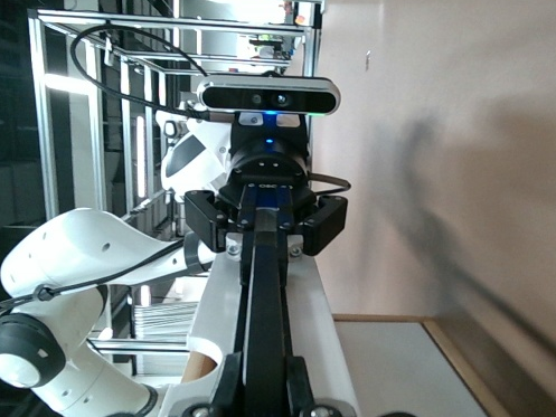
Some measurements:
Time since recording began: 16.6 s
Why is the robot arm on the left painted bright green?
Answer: It isn't green; the arm on the left is white with dark grey or black parts.
Report the depth difference of pixel 430,237 with respect to the point at 265,302. Reply in plain English.
Answer: Looks like 9.0 inches.
Give me the range from the camera to pixel 209,234. Reply in plain English.
Answer: About 11.7 inches from the camera.
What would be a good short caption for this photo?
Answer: Robot gripper beside a white arm
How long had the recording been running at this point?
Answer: It had been running for 16.6 seconds.
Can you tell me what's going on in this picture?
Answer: A black gripper with a silver and black camera mounted near it is seen close up, with a white robot arm, a metal frame and a pale wall around it.
